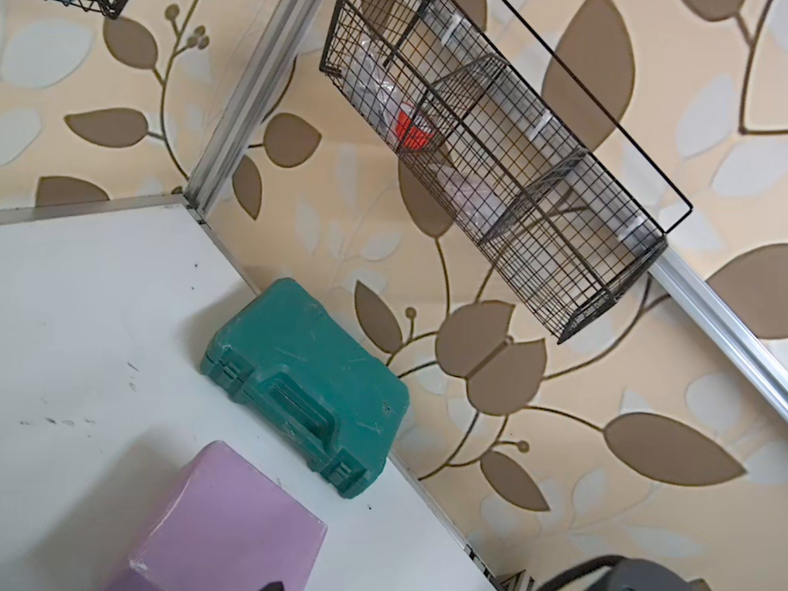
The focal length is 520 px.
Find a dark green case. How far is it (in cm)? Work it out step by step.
Position in the image: (288, 364)
Opposite edges: (236, 316), (389, 451)
Size in the image = √((389 - 236)² + (451 - 316)²) = 204 px
Real size ≈ 24.0 cm
Depth = focal length · real size / size in the image = 520 · 24.0 / 204 = 61.2 cm
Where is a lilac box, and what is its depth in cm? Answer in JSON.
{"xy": [232, 535], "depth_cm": 42.4}
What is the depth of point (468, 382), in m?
0.722
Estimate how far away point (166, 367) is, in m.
0.575
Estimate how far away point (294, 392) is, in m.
0.611
